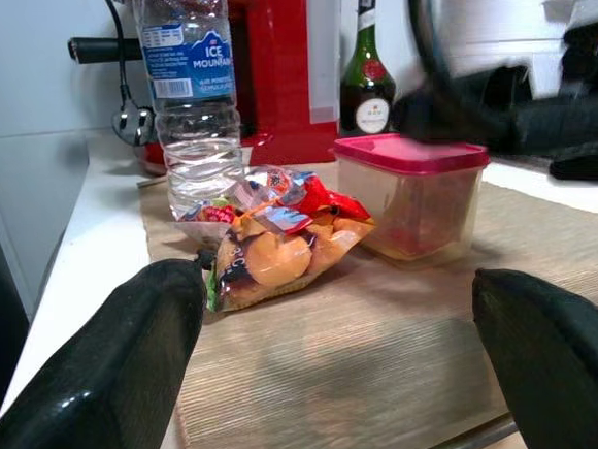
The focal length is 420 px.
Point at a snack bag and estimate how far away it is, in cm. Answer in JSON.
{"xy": [275, 244], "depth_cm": 21.1}
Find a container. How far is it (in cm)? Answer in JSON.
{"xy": [409, 191], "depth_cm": 24.1}
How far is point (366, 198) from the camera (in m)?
0.271
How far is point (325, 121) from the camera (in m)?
0.530
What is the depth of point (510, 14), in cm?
57.6
